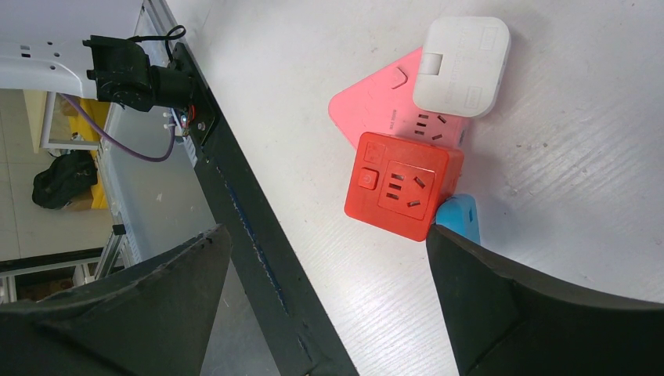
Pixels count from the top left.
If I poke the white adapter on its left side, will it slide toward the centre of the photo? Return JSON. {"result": "no"}
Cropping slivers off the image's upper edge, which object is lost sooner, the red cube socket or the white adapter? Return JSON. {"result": "the white adapter"}
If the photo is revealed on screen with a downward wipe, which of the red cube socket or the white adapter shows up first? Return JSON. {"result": "the white adapter"}
